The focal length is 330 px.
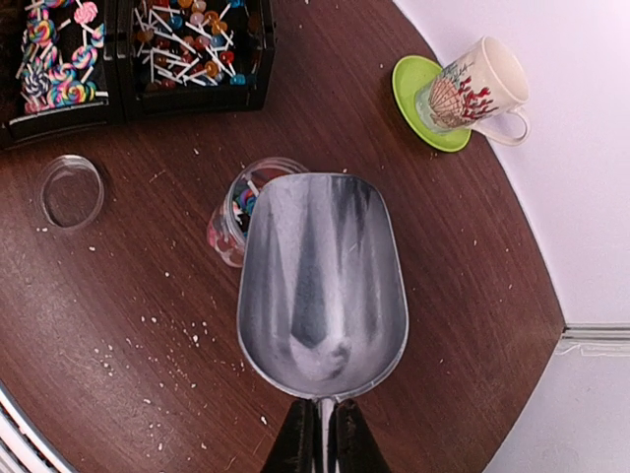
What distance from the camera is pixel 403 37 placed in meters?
0.45

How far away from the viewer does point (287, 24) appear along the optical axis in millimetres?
362

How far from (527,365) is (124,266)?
61.0 centimetres

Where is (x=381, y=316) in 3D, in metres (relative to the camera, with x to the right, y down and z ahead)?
(0.023, 0.030, 0.119)

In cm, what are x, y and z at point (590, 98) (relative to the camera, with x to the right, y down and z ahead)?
(38.8, -19.5, 34.1)

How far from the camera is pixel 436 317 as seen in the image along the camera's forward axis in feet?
1.29

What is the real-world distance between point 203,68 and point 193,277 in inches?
7.48

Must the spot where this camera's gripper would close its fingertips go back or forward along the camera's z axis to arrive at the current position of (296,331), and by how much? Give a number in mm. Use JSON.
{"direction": "forward", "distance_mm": 26}

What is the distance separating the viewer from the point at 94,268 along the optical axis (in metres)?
0.24

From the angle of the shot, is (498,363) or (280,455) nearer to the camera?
(280,455)

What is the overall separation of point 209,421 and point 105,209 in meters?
0.21

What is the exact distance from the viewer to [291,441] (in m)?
0.07

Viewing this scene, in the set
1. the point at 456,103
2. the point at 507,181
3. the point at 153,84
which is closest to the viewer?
the point at 153,84

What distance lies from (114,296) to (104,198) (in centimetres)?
8.6

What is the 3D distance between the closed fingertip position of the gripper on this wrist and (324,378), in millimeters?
13

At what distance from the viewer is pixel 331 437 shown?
7.6 centimetres

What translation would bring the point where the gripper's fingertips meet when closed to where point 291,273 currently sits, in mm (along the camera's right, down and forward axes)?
(-13, -39, 40)

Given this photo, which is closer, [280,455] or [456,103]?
[280,455]

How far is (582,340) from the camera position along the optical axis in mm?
546

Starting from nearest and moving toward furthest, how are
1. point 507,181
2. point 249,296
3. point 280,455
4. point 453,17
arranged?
point 280,455 < point 249,296 < point 453,17 < point 507,181

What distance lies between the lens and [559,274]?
538 millimetres

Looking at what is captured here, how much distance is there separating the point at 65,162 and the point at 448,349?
48.0 centimetres

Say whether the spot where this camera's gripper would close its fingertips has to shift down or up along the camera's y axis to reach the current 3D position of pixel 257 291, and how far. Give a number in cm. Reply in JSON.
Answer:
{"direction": "up", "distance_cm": 3.4}

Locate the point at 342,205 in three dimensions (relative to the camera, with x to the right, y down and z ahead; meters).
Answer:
(0.010, -0.013, 0.150)

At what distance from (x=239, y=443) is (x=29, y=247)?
0.873ft

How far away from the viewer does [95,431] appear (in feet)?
0.71

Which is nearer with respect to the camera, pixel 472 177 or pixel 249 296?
pixel 249 296
